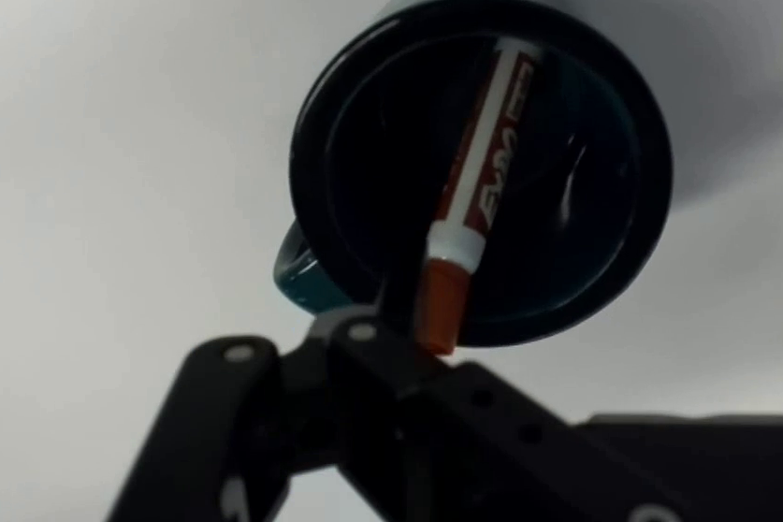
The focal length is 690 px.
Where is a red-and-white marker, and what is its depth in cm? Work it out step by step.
Position in the image: (456, 244)
Endpoints: (446, 186), (498, 203)
Apparent size = √((498 − 446)² + (203 − 186)²) = 55 px
True size ≈ 1.7 cm
Depth = focal length × true size / apparent size = 690 × 1.7 / 55 = 21.3 cm
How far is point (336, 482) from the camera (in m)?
0.351
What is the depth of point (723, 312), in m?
0.315
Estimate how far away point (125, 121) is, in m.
0.269
